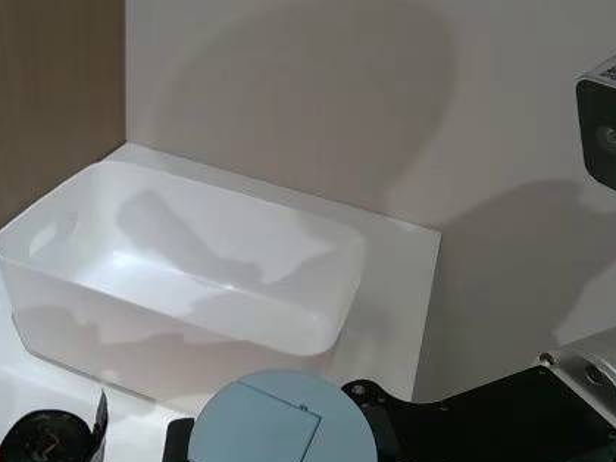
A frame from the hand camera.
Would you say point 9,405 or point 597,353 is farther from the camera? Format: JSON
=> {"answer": "point 9,405"}
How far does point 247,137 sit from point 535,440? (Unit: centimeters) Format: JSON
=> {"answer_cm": 65.5}
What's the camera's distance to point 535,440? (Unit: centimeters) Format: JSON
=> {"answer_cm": 22.0}
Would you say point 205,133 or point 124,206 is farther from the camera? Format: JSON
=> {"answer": "point 205,133"}
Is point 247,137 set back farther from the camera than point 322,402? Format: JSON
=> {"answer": true}
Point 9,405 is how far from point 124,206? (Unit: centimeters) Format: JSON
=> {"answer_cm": 23.8}
